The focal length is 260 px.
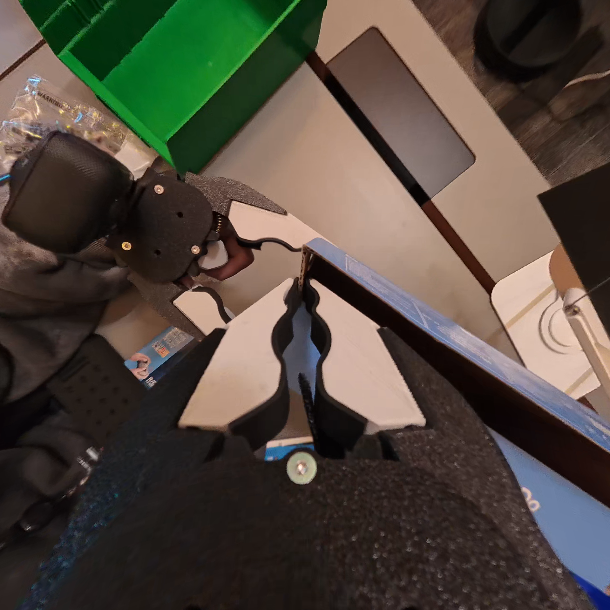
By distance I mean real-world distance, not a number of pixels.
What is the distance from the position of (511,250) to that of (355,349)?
1.479ft

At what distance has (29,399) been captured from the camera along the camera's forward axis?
14.97 inches

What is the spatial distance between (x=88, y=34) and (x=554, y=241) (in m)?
0.715

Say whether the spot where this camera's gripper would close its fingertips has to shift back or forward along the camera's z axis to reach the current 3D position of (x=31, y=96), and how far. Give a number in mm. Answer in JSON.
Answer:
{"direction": "forward", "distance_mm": 202}

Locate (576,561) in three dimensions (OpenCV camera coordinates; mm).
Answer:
(134, 127, 127)

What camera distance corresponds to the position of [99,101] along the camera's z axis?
37.4 centimetres

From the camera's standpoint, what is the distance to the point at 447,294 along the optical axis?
15.77 inches

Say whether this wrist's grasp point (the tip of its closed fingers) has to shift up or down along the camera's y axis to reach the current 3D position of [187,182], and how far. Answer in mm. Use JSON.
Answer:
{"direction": "up", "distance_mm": 69}

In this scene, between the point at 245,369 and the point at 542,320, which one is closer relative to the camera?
the point at 245,369

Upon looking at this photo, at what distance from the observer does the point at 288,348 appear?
0.505 ft

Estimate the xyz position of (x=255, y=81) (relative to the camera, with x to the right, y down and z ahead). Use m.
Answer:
(-0.064, -0.285, 0.327)

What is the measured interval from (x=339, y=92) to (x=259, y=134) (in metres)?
0.142

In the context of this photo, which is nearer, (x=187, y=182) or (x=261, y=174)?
(x=187, y=182)

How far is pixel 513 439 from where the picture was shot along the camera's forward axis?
0.135 meters

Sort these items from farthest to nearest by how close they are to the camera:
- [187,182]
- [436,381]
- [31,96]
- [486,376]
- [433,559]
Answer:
[31,96]
[187,182]
[486,376]
[436,381]
[433,559]

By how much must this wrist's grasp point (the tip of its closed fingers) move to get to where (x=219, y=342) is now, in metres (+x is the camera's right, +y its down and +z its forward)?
(-0.029, 0.028, -0.064)

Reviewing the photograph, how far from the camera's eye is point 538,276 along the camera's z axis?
0.400 m

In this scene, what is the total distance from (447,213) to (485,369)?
0.337m

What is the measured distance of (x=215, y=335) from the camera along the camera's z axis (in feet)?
0.299

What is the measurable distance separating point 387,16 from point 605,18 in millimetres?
1503

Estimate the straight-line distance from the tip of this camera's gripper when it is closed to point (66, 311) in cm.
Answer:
36.2

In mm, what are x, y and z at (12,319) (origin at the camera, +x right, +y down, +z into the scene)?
(-342, 17, 299)

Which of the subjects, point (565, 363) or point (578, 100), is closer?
point (565, 363)

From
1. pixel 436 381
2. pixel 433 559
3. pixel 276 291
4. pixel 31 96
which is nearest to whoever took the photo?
pixel 433 559

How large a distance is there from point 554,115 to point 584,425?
1560mm

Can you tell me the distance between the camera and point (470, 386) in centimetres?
14.6

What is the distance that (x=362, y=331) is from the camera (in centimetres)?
9.3
